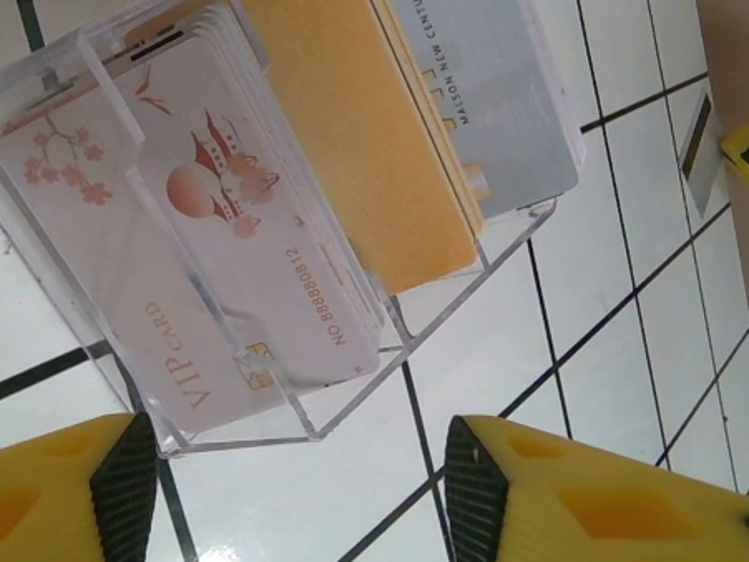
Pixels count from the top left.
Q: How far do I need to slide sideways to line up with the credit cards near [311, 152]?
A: Right by 3 mm
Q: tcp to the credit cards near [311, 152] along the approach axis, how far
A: About 74 mm
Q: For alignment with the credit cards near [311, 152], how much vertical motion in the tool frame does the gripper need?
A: Up by 15 mm
